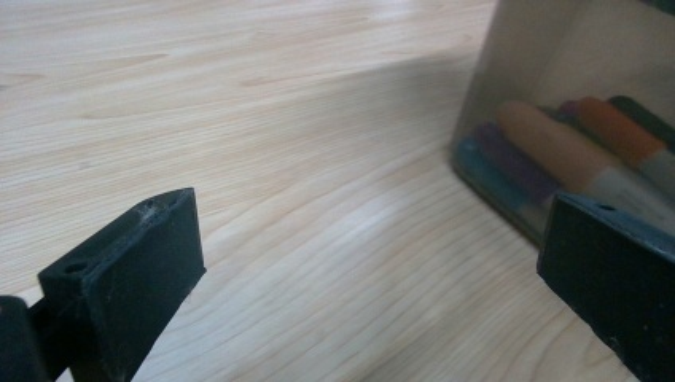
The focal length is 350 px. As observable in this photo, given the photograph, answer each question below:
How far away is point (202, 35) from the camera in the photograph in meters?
0.26

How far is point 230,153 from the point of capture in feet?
0.61

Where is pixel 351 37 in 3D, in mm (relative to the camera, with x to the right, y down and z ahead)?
(11, -128, 286)

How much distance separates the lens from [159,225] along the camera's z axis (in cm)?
7.1

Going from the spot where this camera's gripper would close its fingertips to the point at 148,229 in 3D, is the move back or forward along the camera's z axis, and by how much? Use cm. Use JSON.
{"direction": "back", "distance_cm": 4.5}

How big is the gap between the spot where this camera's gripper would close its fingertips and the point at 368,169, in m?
0.08

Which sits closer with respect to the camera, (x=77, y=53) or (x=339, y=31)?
(x=77, y=53)

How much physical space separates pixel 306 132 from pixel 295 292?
0.10 m

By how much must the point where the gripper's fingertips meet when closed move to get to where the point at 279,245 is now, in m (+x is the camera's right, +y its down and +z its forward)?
(-0.036, 0.017, 0.040)

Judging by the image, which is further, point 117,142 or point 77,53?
point 77,53

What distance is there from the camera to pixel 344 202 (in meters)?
0.17

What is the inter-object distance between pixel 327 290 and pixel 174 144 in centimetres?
11.7

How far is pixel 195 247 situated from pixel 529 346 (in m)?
0.13

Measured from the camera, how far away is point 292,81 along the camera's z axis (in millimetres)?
237

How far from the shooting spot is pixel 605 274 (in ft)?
0.23

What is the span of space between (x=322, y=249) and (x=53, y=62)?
0.720 feet

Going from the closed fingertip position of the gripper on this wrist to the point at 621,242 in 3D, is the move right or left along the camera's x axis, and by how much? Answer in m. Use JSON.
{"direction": "right", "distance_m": 0.047}

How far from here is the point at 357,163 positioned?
193 mm

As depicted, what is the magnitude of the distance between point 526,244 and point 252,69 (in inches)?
7.97

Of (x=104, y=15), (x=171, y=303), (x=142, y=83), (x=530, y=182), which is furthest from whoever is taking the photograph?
(x=104, y=15)

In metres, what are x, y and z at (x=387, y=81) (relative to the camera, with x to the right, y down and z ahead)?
(0.036, -0.079, 0.249)

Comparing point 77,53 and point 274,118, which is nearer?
point 274,118

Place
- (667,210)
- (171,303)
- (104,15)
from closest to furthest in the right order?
1. (171,303)
2. (667,210)
3. (104,15)

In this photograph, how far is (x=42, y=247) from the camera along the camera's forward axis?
0.464 feet

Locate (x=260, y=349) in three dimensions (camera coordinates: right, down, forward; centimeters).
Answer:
(-2.8, 5.7, 12.5)

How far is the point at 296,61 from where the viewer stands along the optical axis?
25.4 centimetres
